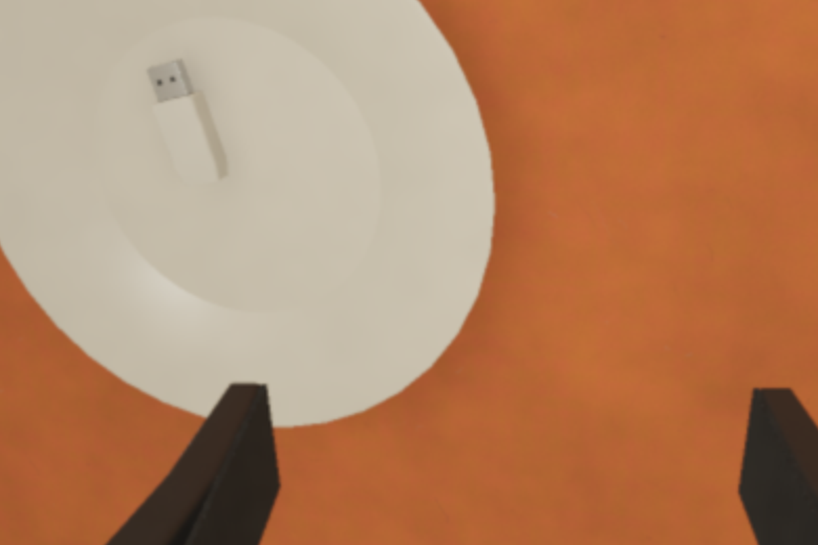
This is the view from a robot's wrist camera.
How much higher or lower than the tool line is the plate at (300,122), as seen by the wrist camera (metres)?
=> 0.007 up
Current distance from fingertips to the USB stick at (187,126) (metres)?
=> 0.182
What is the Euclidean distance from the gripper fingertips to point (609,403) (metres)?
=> 0.163
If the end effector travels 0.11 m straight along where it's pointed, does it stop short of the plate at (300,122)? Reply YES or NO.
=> YES
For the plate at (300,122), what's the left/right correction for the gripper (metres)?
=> 0.070 left
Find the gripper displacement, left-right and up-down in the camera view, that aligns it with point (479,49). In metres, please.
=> 0.009 left, 0.033 up
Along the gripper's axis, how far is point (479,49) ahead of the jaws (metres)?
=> 0.143
